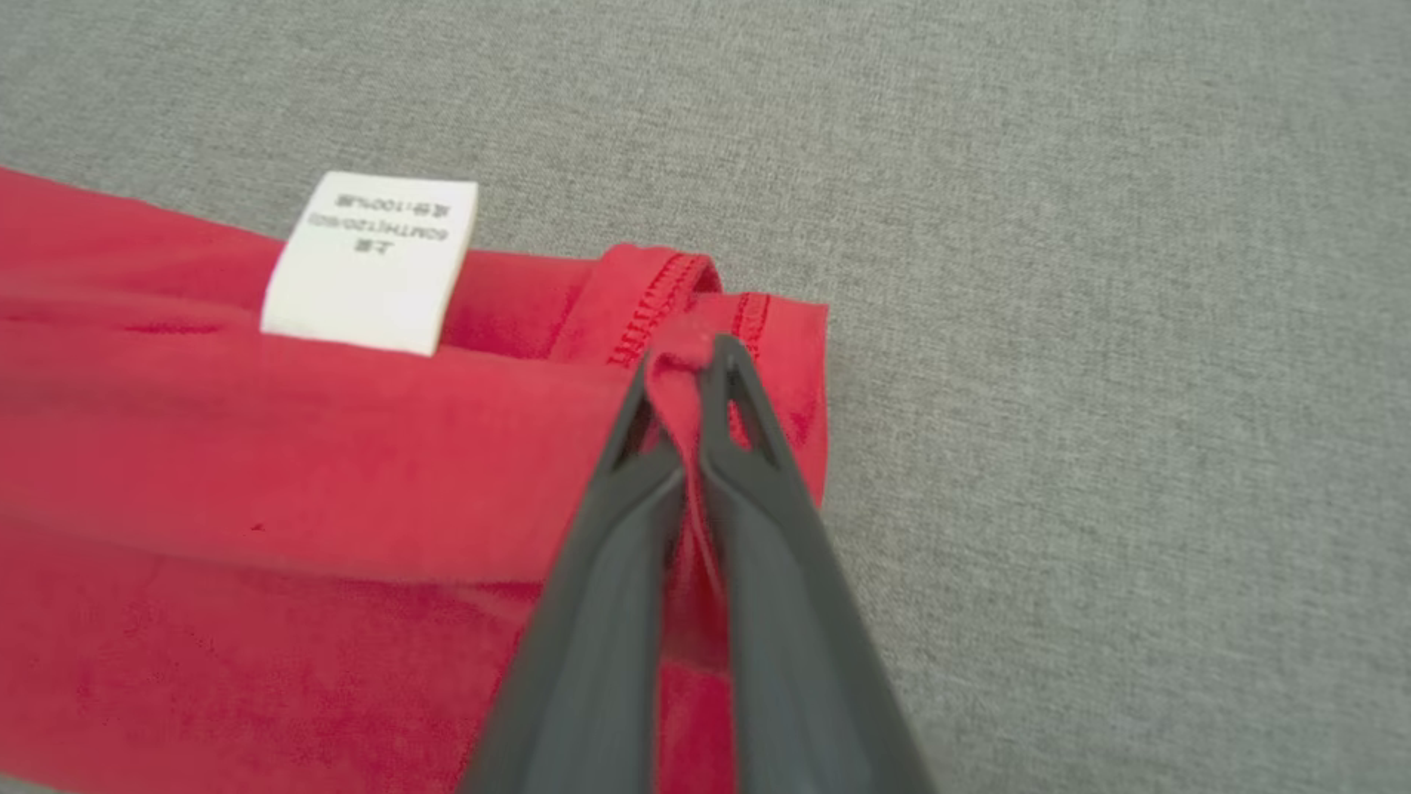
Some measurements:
**What width must the gripper clear to close on the white care label?**
2.9 cm.

**What's the distance to the garment from the camera position?**
15.1 cm.

**How far is the white care label from me, looking through this camera?**
11.5 cm.

